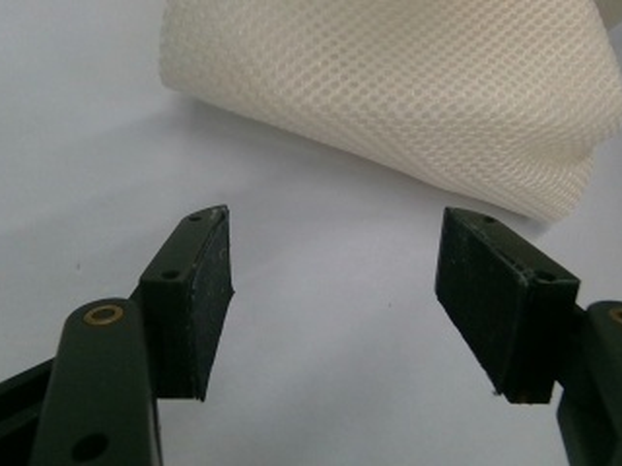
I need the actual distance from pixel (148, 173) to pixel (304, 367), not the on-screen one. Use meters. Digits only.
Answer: 0.096
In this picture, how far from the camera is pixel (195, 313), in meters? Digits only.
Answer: 0.075
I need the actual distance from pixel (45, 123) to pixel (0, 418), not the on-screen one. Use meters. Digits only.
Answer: 0.130
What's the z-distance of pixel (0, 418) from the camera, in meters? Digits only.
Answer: 0.061
